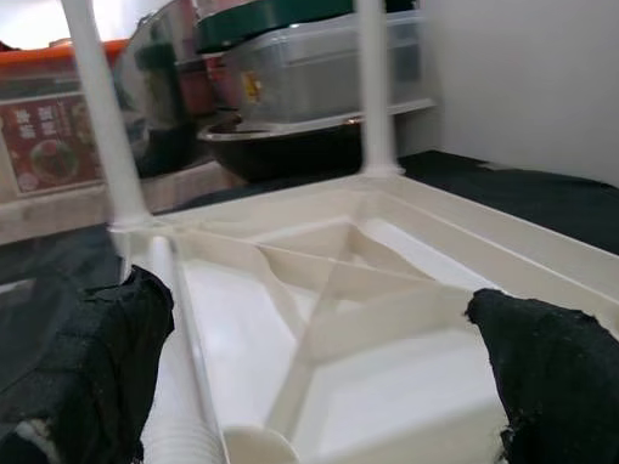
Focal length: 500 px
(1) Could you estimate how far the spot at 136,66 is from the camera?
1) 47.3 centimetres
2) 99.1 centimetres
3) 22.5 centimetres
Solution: 2) 99.1 centimetres
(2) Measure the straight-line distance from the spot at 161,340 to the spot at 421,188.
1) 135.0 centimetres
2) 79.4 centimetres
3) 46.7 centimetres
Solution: 3) 46.7 centimetres
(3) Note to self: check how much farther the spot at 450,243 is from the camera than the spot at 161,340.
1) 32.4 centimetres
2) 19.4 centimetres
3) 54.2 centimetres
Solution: 1) 32.4 centimetres
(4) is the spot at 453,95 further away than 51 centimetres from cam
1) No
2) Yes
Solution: 2) Yes
